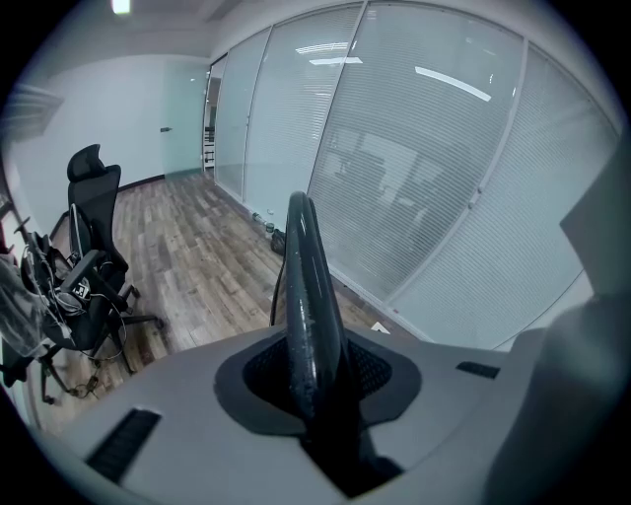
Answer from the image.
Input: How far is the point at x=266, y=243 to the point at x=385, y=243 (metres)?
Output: 1.20 m
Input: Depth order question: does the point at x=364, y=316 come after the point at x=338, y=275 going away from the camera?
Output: No
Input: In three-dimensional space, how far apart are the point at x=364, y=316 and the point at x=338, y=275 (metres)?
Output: 0.46 m
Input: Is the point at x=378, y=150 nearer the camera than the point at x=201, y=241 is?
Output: Yes
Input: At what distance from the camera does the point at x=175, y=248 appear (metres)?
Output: 1.19 m
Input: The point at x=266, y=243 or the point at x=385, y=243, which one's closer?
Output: The point at x=385, y=243
